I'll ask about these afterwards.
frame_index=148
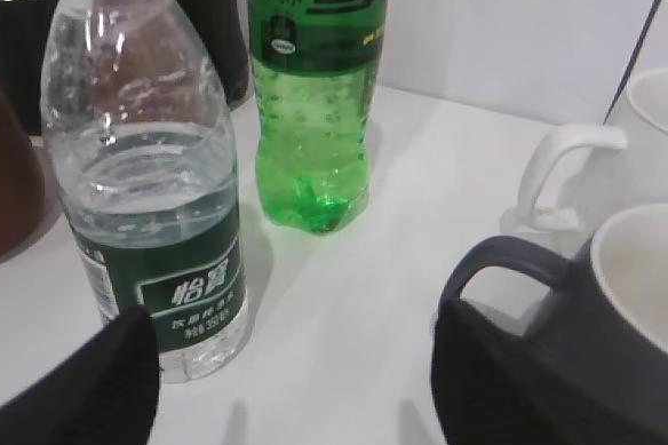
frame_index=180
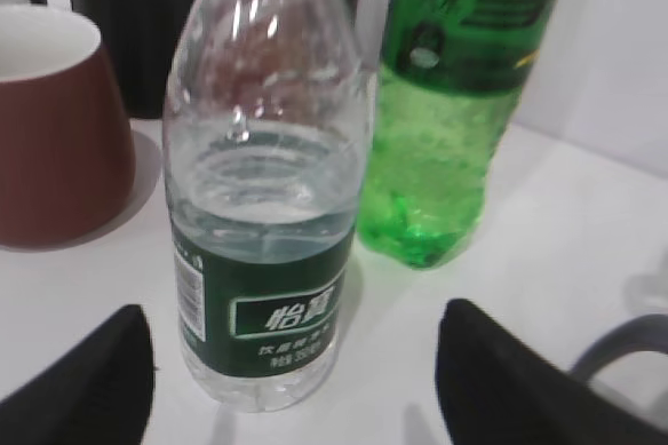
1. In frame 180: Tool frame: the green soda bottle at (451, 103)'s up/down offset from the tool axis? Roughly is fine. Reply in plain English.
In the gripper's own frame, the green soda bottle at (451, 103)'s up/down displacement from the approach line is 29 millimetres up.
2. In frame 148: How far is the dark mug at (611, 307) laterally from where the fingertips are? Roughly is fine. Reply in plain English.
The left/right displacement of the dark mug at (611, 307) relative to the tool tip is 82 millimetres to the right.
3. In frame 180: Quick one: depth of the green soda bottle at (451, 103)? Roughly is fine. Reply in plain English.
In camera coordinates, the green soda bottle at (451, 103) has a depth of 209 millimetres.
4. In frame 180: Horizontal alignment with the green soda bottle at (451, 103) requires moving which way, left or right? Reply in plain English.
Relative to the end effector, the green soda bottle at (451, 103) falls on the right.
